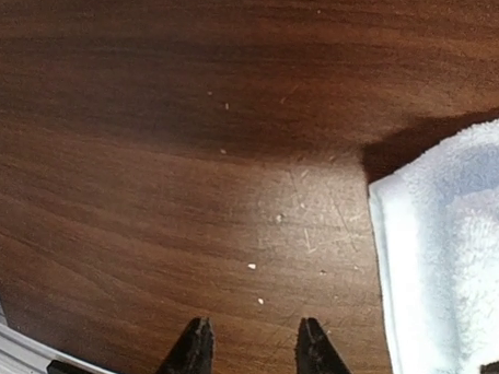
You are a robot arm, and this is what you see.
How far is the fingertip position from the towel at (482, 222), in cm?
8.4
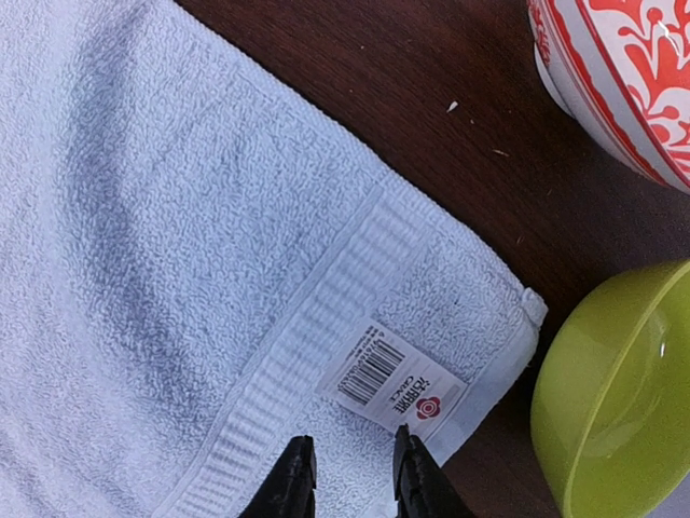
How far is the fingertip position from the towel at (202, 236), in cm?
7.8
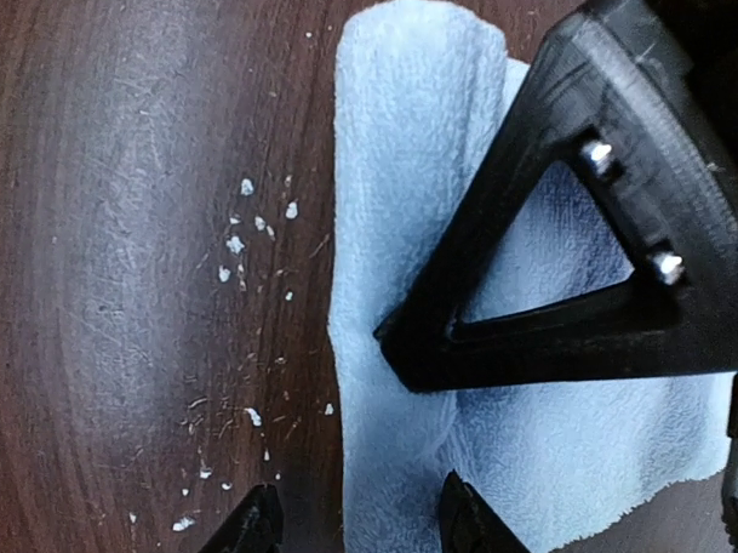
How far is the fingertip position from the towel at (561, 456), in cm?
7.8
